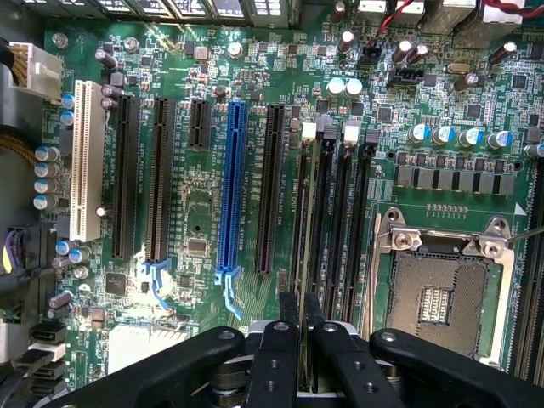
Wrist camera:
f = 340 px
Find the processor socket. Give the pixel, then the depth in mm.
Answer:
(438, 298), 180 millimeters
